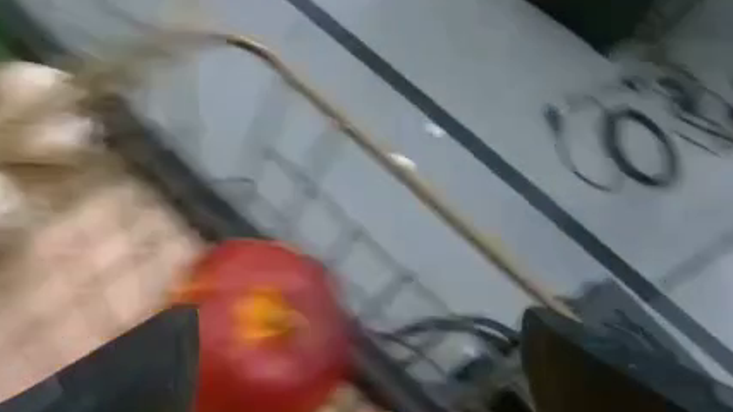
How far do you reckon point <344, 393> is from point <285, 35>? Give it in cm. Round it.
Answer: Around 152 cm.
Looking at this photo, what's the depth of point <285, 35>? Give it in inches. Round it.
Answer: Around 65 in.
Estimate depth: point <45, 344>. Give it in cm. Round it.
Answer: Around 23 cm.
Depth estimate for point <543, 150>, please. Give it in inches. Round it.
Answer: Around 69 in.
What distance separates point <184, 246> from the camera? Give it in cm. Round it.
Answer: Around 27 cm.
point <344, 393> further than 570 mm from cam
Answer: No.
